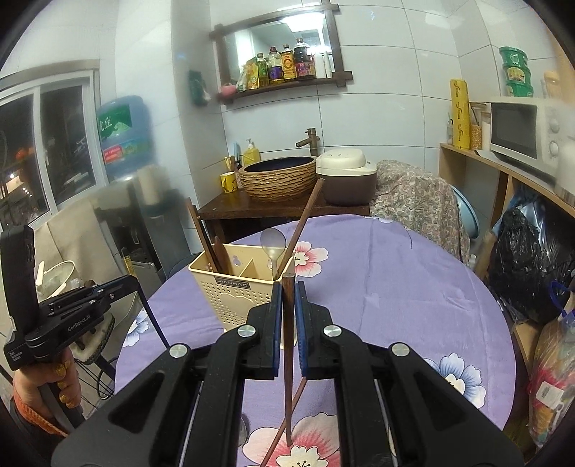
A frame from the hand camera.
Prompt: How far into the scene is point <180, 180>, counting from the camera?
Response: It's 99.2 cm away.

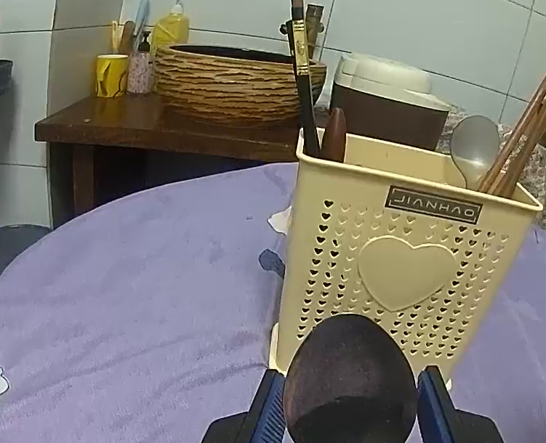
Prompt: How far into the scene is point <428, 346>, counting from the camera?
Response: It's 26.5 cm away.

